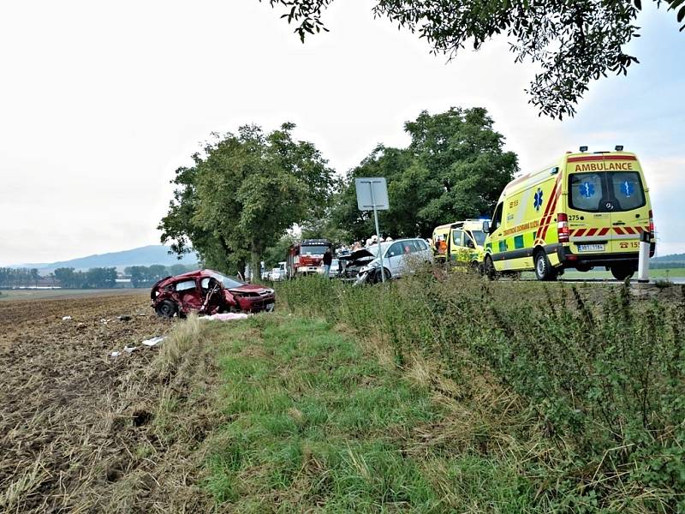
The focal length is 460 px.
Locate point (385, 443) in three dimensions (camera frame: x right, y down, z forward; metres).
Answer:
(0.31, 1.33, 3.31)

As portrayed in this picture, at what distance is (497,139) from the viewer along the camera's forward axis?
109ft

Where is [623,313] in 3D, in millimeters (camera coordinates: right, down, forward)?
(1829, 370, 3008)

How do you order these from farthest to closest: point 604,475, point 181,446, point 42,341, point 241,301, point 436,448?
point 241,301 > point 42,341 > point 181,446 > point 436,448 > point 604,475

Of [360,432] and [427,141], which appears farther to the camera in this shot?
[427,141]

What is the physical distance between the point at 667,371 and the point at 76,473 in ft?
13.1

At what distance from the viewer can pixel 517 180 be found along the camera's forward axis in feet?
40.2

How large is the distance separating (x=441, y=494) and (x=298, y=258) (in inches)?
863

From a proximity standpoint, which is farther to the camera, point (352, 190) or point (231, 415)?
point (352, 190)

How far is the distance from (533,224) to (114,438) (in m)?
9.67

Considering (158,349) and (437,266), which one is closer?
(437,266)

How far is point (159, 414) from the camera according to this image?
4492 mm

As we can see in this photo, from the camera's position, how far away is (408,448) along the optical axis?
3211 mm

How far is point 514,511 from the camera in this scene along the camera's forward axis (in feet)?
7.86

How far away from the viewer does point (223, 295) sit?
13672 mm

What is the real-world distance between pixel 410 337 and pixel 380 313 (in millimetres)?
1395

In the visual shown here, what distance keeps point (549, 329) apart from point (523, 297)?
1516mm

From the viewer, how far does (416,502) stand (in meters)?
2.60

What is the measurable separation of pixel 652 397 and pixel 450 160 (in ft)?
109

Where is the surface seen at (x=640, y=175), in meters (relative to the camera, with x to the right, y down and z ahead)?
(6.18, -1.70, 9.61)

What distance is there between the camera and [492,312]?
3777 mm

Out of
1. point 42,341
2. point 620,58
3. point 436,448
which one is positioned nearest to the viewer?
point 436,448

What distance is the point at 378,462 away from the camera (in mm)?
3043
